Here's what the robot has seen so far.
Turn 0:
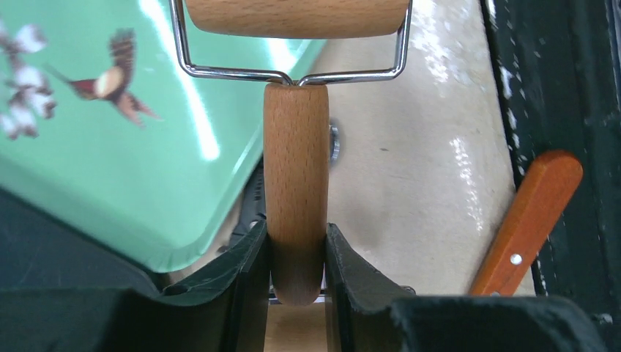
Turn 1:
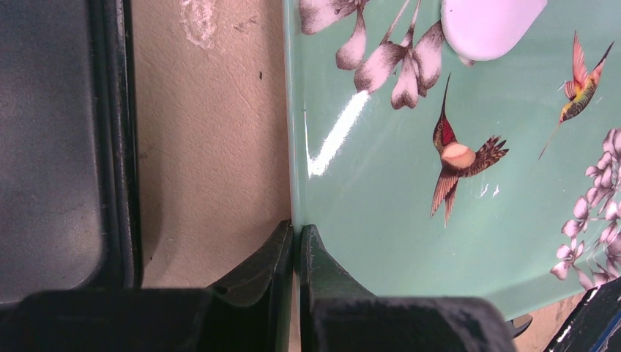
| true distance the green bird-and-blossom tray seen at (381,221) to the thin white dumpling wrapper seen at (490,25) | 11.1 centimetres |
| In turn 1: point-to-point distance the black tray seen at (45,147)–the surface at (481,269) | 24.4 centimetres |
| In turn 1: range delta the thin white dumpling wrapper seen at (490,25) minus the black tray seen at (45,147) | 4.4 centimetres |
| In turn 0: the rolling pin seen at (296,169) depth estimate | 10.7 centimetres |
